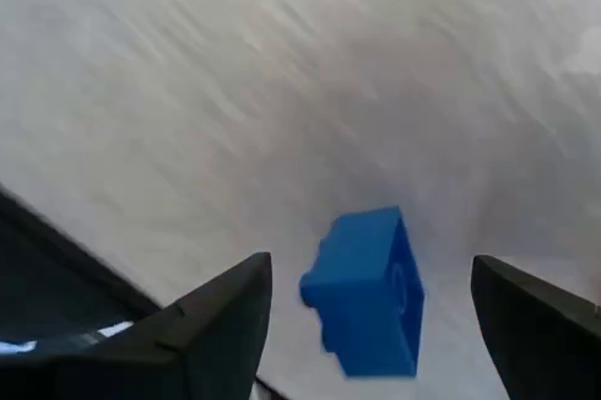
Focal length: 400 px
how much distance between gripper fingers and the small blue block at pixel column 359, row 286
approx. 0.02 m
